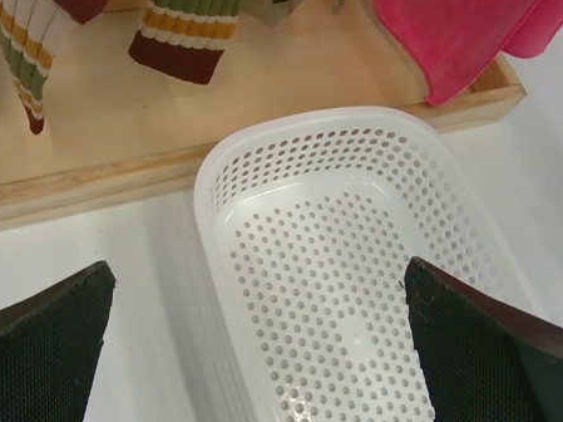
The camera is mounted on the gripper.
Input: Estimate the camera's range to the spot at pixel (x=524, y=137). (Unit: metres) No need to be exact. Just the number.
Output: 0.59
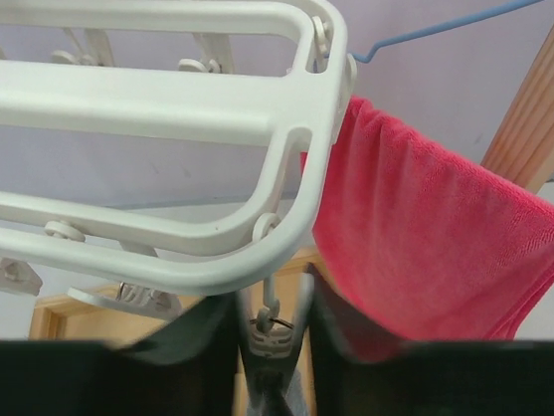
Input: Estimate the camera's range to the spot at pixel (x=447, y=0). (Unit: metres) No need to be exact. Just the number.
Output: 0.45
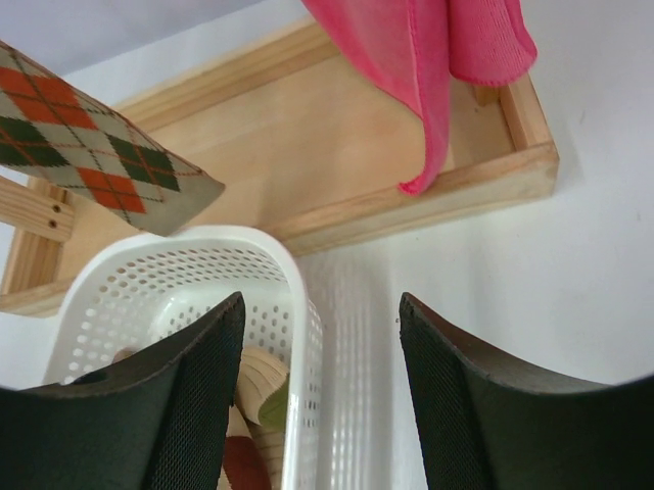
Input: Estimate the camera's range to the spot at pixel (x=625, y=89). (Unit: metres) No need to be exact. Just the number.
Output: 0.30
